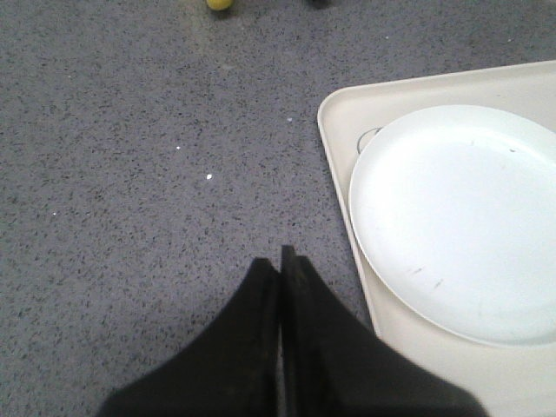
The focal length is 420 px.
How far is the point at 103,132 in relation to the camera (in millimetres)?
352

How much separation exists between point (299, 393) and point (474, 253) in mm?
246

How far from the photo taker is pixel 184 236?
304 mm

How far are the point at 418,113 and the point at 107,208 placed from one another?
249 mm

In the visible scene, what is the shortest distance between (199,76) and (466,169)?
0.781 ft

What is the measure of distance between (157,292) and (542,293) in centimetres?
25.1

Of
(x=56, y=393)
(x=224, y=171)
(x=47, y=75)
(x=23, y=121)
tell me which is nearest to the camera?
(x=56, y=393)

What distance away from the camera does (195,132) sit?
35.2 centimetres

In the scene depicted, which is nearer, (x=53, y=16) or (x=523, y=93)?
(x=523, y=93)

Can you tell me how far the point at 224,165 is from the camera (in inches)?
13.20

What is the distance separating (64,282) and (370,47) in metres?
0.323

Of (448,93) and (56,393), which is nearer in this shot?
(56,393)

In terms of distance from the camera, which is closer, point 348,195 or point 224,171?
point 348,195

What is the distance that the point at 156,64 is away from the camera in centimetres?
39.1

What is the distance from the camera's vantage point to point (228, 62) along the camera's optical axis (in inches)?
15.49

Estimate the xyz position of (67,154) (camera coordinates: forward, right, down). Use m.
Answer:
(0.341, -0.168, -0.028)

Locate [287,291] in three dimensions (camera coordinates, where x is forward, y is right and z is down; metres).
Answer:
(0.109, 0.002, 0.026)

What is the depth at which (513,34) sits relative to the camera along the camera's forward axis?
410 mm

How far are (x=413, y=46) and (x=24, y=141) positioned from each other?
34.9cm

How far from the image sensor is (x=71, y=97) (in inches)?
14.62

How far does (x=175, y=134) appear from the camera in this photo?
0.351 meters

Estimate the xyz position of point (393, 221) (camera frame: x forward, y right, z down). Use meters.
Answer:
(0.306, 0.082, 0.023)

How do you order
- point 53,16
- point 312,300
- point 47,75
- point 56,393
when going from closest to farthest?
point 312,300
point 56,393
point 47,75
point 53,16
